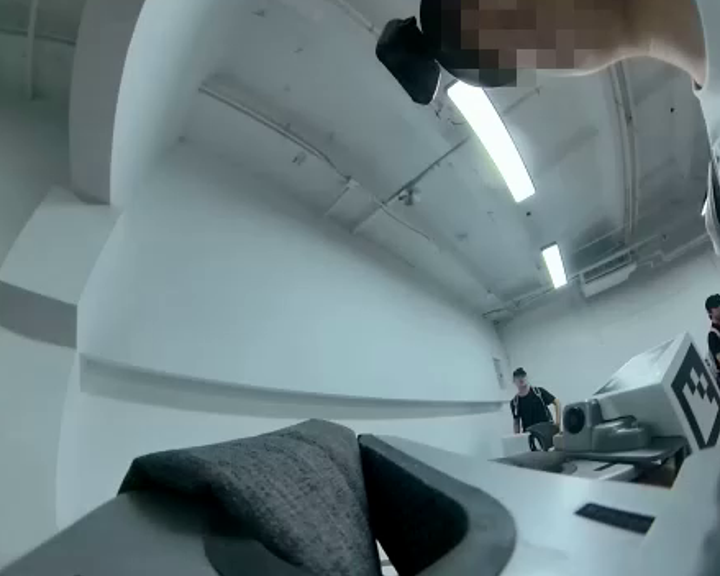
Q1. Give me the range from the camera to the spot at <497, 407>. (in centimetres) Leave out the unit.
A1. 352.6

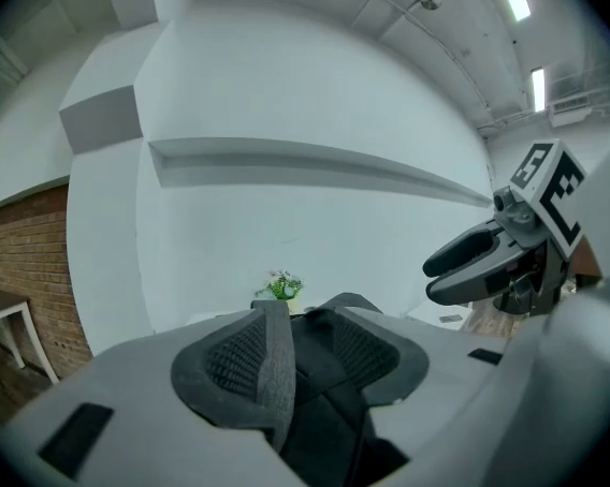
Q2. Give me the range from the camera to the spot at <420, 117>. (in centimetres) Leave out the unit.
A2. 103.5

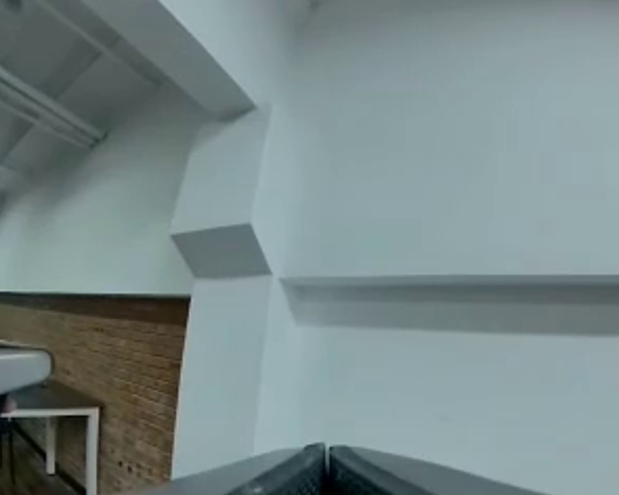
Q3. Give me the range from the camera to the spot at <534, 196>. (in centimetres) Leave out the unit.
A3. 84.2

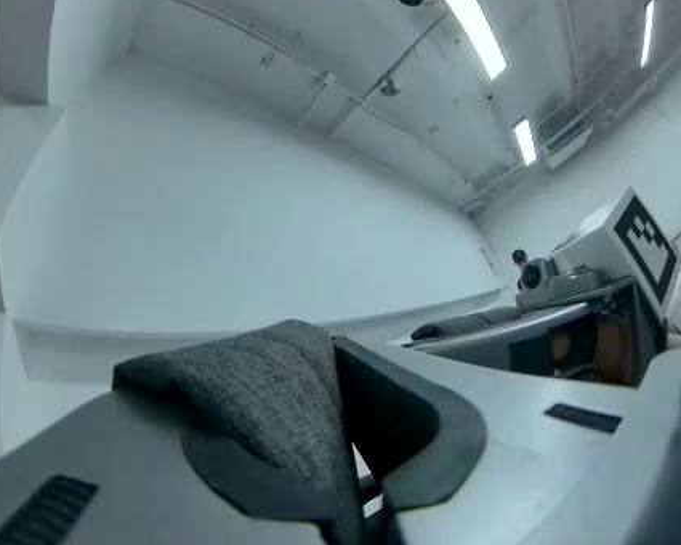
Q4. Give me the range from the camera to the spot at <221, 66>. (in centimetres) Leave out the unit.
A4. 119.8

